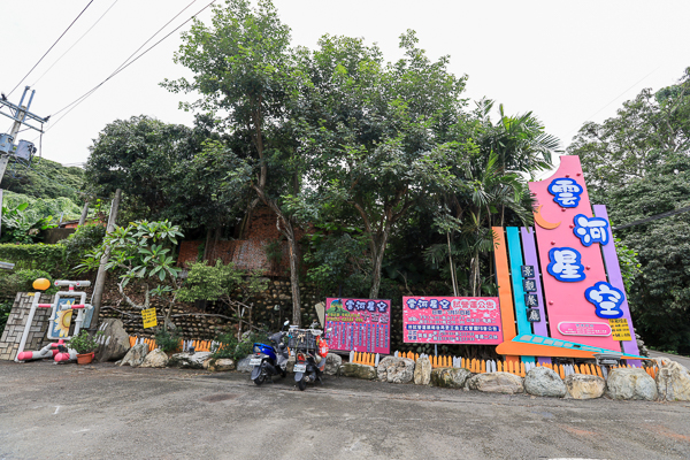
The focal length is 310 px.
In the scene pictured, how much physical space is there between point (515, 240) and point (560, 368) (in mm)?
2674

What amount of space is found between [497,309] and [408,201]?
10.6 feet

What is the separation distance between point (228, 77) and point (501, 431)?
851cm

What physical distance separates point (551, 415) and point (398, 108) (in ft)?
20.1

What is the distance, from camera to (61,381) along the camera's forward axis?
5875mm

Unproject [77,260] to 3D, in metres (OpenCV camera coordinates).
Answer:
(-9.29, 1.06, 10.94)

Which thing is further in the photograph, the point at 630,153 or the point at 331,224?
the point at 630,153

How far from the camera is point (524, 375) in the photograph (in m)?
6.15

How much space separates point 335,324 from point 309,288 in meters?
2.45

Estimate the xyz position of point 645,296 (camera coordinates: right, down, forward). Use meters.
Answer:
(12.24, 2.69, 12.80)

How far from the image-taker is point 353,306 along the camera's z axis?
24.1 ft

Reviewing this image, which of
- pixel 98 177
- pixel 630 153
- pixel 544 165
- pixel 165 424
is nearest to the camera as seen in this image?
pixel 165 424

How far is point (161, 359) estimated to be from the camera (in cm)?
742

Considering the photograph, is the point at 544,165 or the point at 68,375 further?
the point at 544,165

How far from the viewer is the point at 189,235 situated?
1165 cm

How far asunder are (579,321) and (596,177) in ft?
44.5

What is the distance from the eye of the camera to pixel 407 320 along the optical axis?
6973 mm

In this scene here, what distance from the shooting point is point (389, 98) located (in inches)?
297

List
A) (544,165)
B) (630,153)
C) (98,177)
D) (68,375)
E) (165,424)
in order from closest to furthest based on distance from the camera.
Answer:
(165,424) < (68,375) < (544,165) < (98,177) < (630,153)

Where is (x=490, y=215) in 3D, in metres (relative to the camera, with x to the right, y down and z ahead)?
(3.56, -0.35, 7.71)

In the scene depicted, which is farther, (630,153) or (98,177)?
(630,153)

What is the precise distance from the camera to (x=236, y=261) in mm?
10469

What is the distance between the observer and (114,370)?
6898 millimetres
